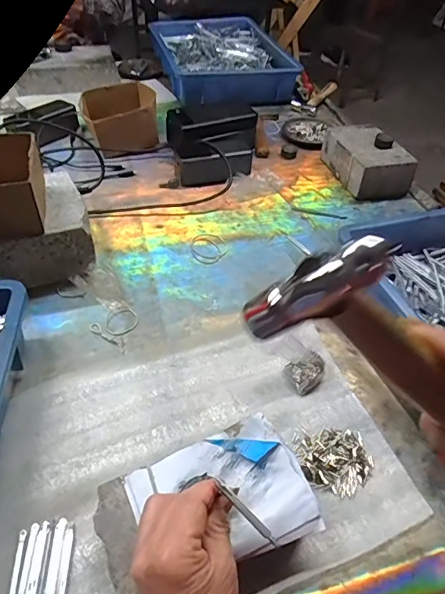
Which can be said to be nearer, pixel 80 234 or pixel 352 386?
pixel 352 386

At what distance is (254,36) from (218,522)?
1129 mm

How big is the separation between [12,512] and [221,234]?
17.08 inches

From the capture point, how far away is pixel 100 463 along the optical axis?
0.40 m

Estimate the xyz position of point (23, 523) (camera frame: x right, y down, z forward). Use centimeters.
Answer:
(-16.5, 18.7, 36.8)

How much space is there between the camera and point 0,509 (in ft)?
1.23

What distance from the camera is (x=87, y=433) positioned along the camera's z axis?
42.2 centimetres

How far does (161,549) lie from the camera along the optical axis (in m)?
0.26

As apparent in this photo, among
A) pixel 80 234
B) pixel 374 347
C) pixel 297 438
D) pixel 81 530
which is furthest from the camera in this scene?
pixel 80 234

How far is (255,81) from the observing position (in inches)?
36.54

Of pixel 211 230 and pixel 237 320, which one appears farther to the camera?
pixel 211 230

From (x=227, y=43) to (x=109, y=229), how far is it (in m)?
0.71

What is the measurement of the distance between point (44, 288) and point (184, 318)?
0.600ft

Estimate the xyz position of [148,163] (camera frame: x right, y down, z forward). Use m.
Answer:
(-0.131, -0.237, 0.787)

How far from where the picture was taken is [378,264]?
0.15 m

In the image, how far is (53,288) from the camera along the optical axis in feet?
1.85

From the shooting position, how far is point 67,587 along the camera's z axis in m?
0.34

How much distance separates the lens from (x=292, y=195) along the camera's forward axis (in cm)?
73.8

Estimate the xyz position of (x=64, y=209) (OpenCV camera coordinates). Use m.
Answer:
(-0.198, -0.109, 0.556)

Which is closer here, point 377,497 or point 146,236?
point 377,497

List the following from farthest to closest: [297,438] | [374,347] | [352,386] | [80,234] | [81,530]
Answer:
[80,234]
[352,386]
[297,438]
[81,530]
[374,347]

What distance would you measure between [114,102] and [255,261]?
47.2 cm

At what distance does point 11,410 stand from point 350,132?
0.67 m
